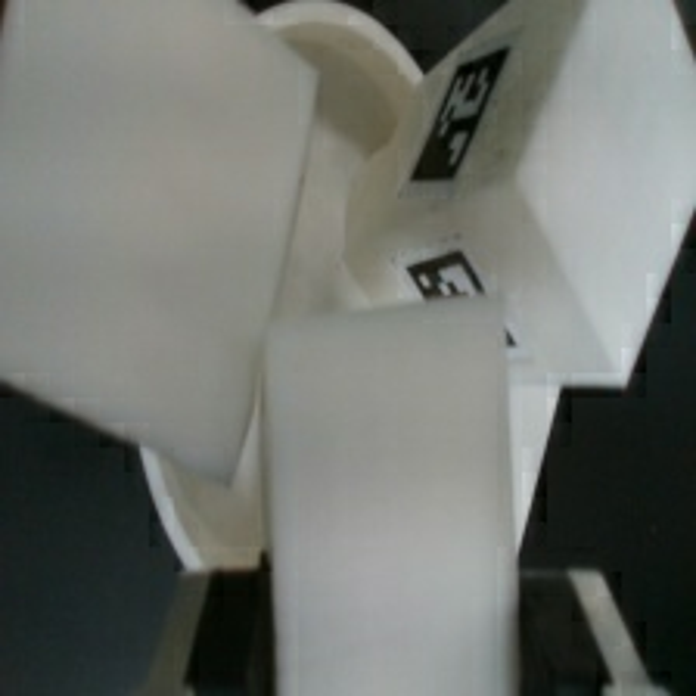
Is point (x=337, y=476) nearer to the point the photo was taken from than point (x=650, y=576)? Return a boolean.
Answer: true
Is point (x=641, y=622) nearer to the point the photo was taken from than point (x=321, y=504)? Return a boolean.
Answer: false
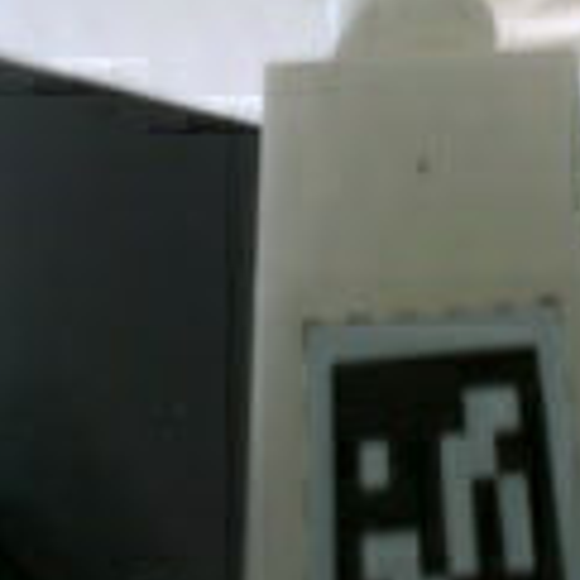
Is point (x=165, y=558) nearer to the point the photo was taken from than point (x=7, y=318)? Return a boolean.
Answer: false
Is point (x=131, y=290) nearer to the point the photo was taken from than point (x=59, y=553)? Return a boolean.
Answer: true
